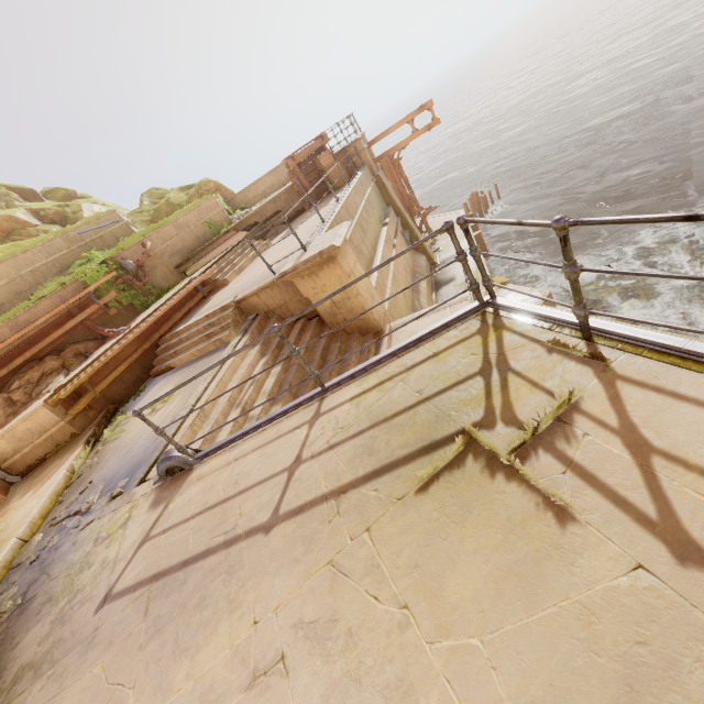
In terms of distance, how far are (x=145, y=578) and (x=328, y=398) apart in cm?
247

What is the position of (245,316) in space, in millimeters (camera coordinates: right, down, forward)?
(-2700, -909, 8953)

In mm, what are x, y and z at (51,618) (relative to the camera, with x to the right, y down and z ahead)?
(-3163, 2805, 3701)

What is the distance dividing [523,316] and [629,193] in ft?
70.4

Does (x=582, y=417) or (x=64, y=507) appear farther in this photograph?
(x=64, y=507)

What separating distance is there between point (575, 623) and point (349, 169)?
58.9 ft

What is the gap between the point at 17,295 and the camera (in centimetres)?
1091

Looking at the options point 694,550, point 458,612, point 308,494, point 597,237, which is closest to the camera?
point 694,550

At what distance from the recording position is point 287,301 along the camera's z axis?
8586 mm

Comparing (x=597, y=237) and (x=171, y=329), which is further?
(x=597, y=237)

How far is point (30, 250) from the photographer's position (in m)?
11.5

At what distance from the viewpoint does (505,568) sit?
1889 millimetres

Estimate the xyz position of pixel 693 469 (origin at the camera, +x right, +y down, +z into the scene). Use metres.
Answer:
(1.73, 0.59, 1.78)

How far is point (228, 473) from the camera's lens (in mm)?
4008

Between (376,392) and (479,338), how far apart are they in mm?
1157

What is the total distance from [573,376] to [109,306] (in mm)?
13224

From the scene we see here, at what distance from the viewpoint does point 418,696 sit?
1680 millimetres

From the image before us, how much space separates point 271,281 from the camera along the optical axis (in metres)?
8.25

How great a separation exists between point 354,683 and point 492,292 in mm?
3339

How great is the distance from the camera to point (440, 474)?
2533mm

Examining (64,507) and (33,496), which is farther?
(33,496)

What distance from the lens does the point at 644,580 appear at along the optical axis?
5.16 feet

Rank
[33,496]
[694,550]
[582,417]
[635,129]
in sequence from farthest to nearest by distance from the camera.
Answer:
[635,129]
[33,496]
[582,417]
[694,550]
